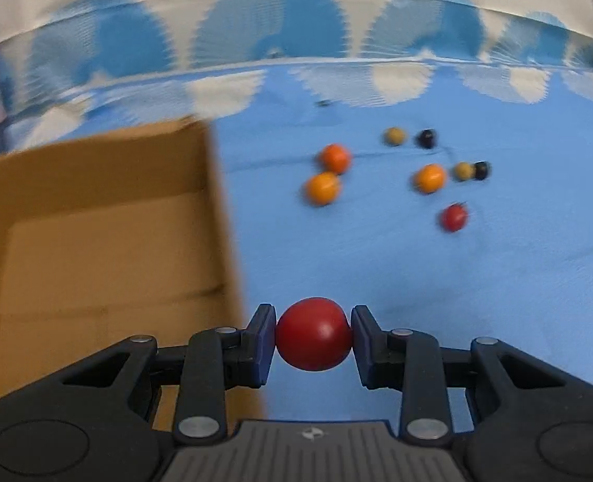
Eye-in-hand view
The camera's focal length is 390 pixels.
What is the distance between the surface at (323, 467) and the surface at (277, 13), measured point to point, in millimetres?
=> 643 millimetres.
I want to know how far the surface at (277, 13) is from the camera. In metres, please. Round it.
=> 0.55 metres.
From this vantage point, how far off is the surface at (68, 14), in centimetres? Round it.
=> 45 centimetres.
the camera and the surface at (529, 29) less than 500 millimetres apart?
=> No.
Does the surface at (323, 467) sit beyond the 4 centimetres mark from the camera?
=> Yes.
